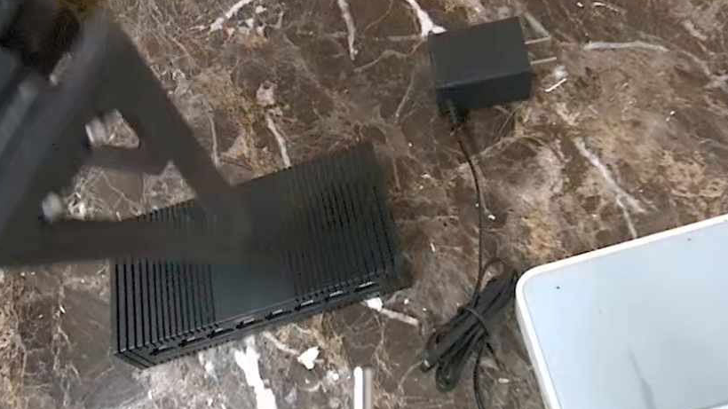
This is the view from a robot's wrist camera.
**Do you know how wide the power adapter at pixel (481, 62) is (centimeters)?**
4.9 cm

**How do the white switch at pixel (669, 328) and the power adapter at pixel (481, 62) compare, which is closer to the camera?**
the white switch

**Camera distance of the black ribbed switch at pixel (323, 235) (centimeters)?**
27.9 cm

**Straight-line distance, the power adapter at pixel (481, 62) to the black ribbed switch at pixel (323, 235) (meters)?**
0.115 m

